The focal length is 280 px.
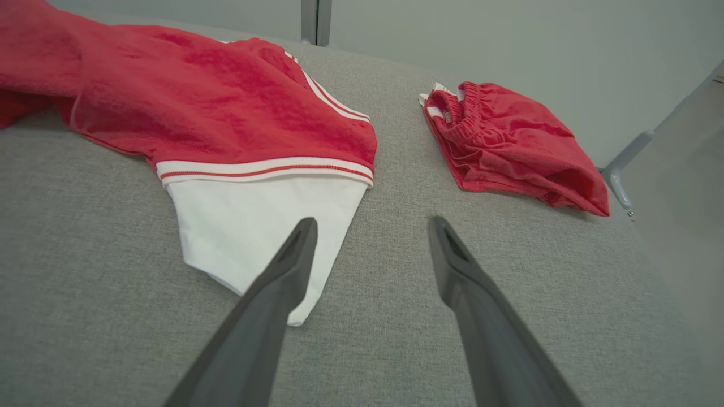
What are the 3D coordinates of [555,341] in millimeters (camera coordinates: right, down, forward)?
(136, 98, 189)

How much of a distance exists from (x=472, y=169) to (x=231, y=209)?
19.7 centimetres

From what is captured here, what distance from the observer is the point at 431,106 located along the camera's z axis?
31.2cm

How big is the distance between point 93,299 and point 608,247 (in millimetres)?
398

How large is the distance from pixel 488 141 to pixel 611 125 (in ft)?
2.754

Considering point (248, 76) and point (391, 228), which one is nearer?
point (391, 228)

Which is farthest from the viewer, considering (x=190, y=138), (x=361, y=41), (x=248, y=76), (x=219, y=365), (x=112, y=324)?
(x=361, y=41)

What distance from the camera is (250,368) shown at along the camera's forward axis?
2.37 inches

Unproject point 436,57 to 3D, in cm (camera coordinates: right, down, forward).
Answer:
(20.1, -38.3, 73.3)

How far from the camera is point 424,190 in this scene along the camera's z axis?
24.5 centimetres

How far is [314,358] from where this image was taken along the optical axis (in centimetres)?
16.3

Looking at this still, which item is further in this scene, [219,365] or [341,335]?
[341,335]

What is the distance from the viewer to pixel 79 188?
0.623ft

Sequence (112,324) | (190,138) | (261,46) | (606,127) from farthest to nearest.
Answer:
1. (606,127)
2. (261,46)
3. (190,138)
4. (112,324)

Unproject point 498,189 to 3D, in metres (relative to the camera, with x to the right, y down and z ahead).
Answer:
(0.126, -0.011, 0.255)

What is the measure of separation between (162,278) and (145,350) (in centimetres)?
4.0

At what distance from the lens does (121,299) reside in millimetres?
161

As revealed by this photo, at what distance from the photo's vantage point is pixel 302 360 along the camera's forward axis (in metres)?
0.162

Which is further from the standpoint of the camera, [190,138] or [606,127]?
[606,127]

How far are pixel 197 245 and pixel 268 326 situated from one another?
128 millimetres

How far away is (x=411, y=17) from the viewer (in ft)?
2.205

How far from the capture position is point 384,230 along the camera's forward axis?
0.704ft

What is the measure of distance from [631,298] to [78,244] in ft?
1.353
